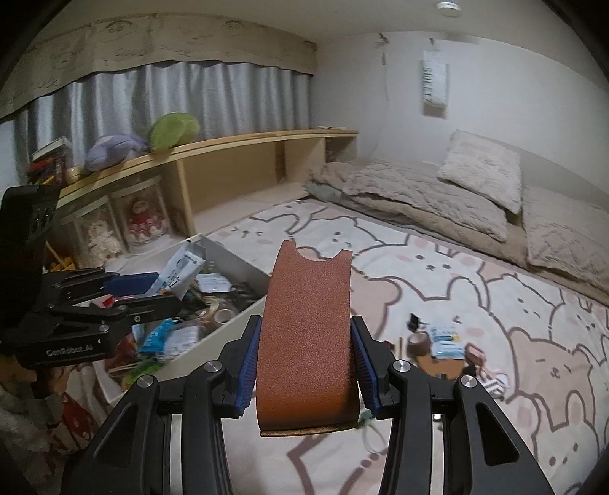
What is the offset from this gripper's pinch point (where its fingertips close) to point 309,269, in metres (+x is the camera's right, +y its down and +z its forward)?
(0.001, -0.032, 0.007)

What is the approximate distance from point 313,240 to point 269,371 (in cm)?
63.6

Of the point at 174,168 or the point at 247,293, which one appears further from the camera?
the point at 174,168

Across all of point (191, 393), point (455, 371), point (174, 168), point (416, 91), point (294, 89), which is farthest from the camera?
point (294, 89)

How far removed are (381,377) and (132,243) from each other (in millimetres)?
759

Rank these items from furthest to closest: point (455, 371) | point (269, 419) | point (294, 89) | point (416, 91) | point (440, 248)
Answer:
point (294, 89), point (416, 91), point (440, 248), point (455, 371), point (269, 419)

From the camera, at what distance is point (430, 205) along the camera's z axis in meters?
0.755

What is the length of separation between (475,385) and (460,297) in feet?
1.720

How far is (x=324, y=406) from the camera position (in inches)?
3.41

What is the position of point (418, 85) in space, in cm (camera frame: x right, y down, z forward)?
(57.5, -90.4, 85.1)

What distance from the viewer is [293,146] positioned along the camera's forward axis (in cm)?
110.8

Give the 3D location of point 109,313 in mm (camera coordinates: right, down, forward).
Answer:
(-125, 32, 107)

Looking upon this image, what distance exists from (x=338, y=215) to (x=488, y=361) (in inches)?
27.50

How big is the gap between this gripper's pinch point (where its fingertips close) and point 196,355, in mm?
202

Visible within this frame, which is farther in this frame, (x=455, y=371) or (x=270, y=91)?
(x=270, y=91)

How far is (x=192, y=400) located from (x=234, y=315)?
0.298 meters

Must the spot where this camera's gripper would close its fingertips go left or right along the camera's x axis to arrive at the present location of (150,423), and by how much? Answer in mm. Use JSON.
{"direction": "left", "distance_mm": 49}

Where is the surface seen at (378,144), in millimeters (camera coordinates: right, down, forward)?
(406, -666, 1172)

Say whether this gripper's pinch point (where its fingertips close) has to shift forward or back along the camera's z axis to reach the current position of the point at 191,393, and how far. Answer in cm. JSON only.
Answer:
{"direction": "back", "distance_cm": 6.7}

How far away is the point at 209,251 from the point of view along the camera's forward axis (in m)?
0.489

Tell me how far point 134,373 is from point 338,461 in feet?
0.991

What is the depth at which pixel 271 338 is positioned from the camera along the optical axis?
4.18 inches

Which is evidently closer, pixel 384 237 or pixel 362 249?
pixel 362 249

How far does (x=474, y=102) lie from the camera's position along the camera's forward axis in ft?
2.342

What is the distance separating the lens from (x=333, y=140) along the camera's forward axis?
128.7 cm

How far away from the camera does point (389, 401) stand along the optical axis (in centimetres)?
6.6

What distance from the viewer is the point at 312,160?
1.075m
